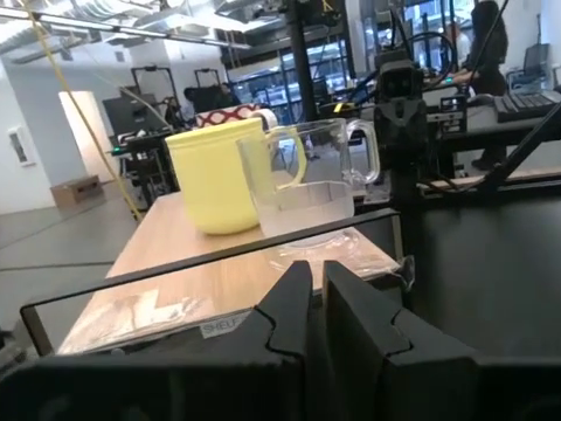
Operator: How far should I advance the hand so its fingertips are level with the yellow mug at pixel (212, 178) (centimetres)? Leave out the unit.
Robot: 19.9
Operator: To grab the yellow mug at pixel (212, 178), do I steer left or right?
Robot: left
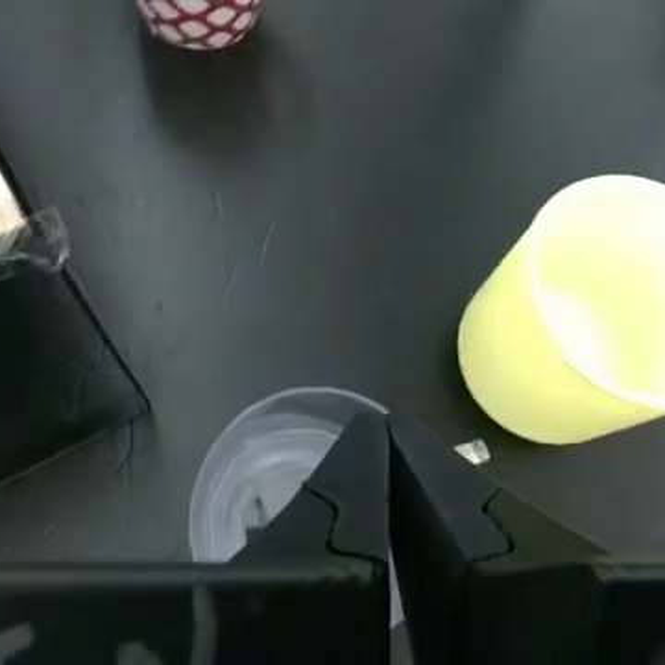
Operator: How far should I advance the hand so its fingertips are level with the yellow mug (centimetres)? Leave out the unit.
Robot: 14.5
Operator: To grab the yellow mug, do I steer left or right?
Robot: right
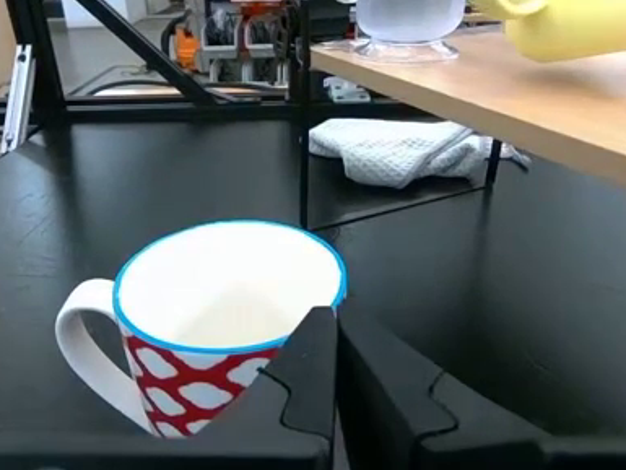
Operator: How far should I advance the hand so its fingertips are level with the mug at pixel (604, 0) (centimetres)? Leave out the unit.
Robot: 14.9
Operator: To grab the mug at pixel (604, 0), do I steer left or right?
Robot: right
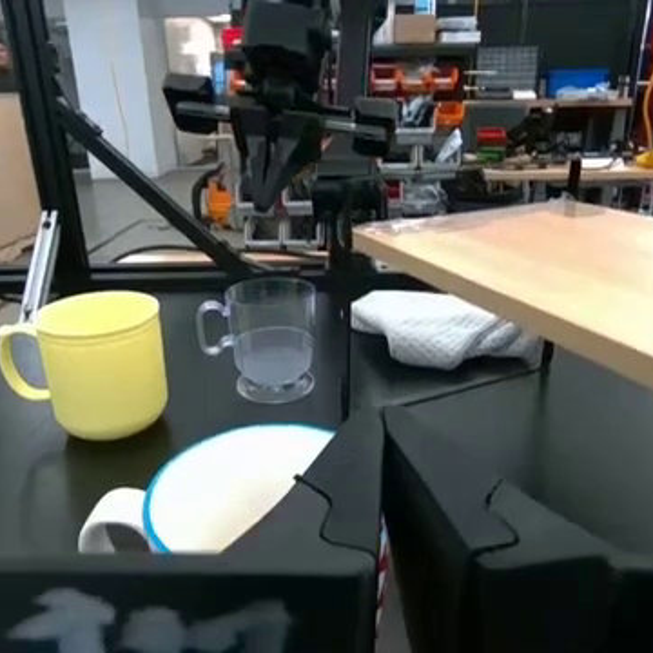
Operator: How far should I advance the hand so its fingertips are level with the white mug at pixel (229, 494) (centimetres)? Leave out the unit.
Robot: 9.0
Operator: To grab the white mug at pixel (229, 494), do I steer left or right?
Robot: left
